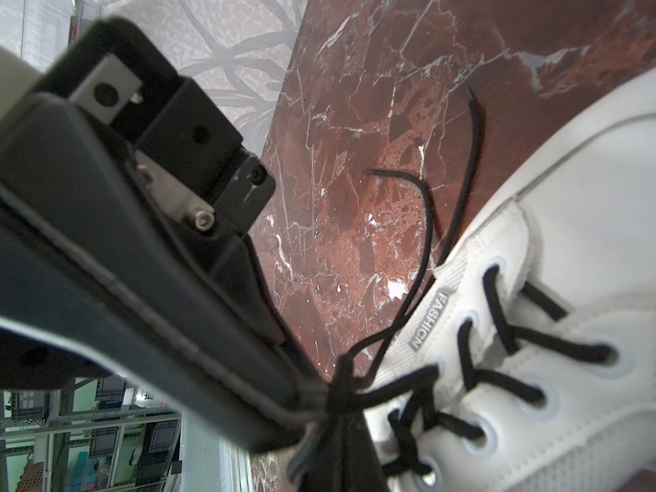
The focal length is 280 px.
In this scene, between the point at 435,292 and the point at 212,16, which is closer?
the point at 435,292

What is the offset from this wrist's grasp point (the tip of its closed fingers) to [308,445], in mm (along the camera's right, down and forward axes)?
(-8, -5, -26)

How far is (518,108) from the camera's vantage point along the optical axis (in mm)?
149

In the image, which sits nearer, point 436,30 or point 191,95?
point 191,95

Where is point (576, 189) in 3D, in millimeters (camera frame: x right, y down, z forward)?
(77, -16, 82)

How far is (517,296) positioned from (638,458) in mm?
41

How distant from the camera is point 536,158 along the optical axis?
0.331 feet

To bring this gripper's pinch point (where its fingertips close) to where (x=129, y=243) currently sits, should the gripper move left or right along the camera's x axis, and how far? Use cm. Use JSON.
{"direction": "left", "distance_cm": 3.8}

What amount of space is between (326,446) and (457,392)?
46 millimetres

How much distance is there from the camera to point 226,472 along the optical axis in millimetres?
453

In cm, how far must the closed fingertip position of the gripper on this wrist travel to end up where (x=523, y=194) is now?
9.6

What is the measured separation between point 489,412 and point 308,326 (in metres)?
0.246

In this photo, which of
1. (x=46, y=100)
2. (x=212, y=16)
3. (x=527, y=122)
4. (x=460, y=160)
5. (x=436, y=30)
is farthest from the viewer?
(x=212, y=16)

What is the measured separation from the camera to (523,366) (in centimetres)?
7.6

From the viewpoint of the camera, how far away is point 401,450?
86 mm

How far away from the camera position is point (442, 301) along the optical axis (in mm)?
110

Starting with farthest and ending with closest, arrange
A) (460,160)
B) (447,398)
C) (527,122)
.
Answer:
(460,160), (527,122), (447,398)

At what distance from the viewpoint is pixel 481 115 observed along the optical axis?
16.9 centimetres

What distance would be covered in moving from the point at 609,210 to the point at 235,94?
27.93 inches

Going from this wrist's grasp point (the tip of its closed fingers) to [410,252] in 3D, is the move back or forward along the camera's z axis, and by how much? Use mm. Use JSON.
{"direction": "forward", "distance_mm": 105}

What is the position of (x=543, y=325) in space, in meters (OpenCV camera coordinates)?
(0.063, 0.022, 0.077)

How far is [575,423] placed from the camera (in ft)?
0.214

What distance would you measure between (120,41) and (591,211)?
144mm

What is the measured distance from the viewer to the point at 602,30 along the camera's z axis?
12.2 centimetres

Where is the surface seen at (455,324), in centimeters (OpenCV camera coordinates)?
(4.7, 2.7, 10.0)

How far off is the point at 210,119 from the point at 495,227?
0.365 ft

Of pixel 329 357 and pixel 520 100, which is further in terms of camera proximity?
pixel 329 357
